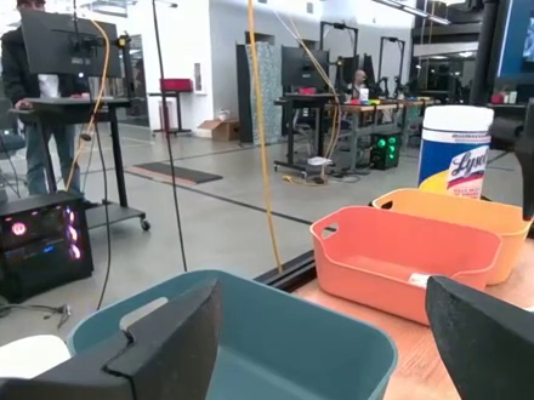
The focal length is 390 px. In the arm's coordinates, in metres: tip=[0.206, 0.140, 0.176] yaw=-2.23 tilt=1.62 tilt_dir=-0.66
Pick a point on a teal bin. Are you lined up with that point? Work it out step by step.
Teal bin: pixel (304, 367)
Spot straight below the gripper: below the image
Error right in the image ≈ 0.008 m
Error up in the image ≈ 0.173 m
Image right, in the arm's axes = (cos(yaw), sin(yaw)) = (cos(-2.23), sin(-2.23)) = (-0.612, -0.790)
Image up, in the arm's axes = (-sin(yaw), cos(yaw)) = (0.790, -0.612)
Move = error right × image right + error up × image up = 0.008 × (-0.612, -0.790) + 0.173 × (0.790, -0.612) = (0.132, -0.112) m
Goal = tip + move = (0.206, 0.140) + (0.132, -0.112) = (0.338, 0.028) m
Length of the move = √(0.132² + (-0.112)²) = 0.173 m
Lined up (within 0.02 m)? 0.173 ≥ 0.02, so no
